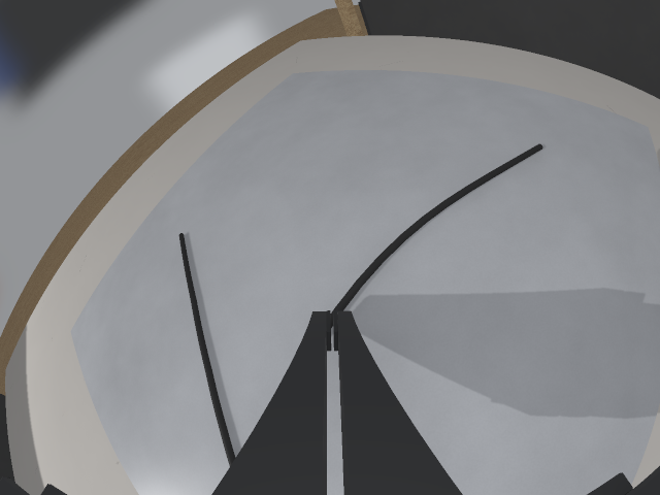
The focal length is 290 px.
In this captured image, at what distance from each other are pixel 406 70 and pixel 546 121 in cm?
13.9

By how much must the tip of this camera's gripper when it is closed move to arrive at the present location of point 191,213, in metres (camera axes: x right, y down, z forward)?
(-0.109, -0.055, 0.093)

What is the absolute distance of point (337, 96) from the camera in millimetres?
237

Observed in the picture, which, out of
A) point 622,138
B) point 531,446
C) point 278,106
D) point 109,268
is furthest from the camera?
point 278,106

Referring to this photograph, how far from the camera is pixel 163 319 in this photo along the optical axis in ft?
0.523

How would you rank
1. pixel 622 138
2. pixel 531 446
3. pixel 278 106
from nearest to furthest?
pixel 531 446, pixel 622 138, pixel 278 106

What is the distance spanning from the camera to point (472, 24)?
0.359m

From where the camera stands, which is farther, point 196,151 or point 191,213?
point 196,151

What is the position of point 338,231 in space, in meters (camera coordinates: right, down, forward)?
(0.005, -0.008, 0.152)

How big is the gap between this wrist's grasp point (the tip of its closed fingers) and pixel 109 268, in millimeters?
228

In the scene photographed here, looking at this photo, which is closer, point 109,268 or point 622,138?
point 622,138

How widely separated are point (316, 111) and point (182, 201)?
0.138 meters

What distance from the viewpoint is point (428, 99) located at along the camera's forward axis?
19.4cm

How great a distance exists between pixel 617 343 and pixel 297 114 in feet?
0.887

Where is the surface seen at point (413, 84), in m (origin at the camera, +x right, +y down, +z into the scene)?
(0.070, -0.137, 0.213)

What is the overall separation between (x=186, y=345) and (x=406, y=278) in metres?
0.122

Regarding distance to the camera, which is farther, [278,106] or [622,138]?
[278,106]

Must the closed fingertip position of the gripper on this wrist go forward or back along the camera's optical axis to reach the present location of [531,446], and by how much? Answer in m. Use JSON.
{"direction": "back", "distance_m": 0.046}

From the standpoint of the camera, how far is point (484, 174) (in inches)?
5.54

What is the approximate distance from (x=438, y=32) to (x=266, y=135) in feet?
1.440

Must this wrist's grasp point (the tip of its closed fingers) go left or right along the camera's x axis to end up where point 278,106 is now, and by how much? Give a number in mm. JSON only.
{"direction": "left", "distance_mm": 51}

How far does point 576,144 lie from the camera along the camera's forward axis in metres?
0.129

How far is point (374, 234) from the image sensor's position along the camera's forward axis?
0.143 meters

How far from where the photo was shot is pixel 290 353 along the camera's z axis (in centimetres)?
12.3

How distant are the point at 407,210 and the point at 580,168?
110 millimetres

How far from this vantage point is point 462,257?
4.76 inches

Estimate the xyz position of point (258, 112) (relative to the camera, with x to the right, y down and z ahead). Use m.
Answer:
(-0.073, -0.137, 0.271)
